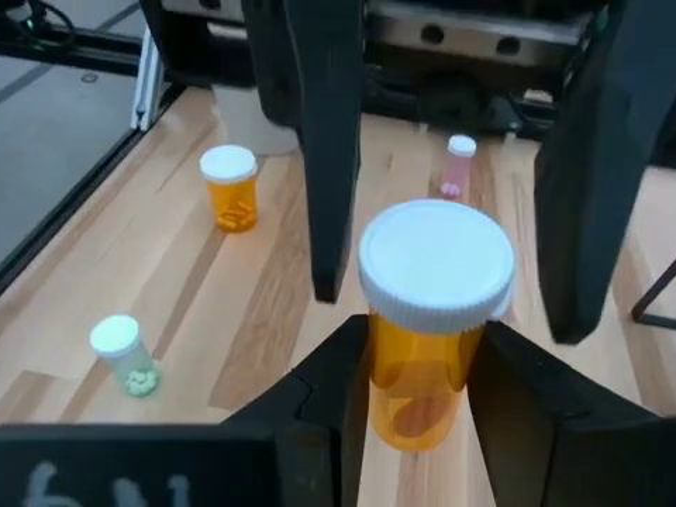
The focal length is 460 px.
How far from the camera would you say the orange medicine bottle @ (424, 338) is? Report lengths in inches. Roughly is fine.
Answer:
3 in
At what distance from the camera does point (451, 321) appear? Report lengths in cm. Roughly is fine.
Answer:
7 cm
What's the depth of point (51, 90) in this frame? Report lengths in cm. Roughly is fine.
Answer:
211 cm
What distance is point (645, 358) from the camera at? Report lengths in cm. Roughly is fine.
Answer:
35 cm
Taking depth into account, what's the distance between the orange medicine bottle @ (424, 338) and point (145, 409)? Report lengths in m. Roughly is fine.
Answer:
0.28 m
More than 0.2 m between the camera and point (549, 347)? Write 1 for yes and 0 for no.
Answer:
1
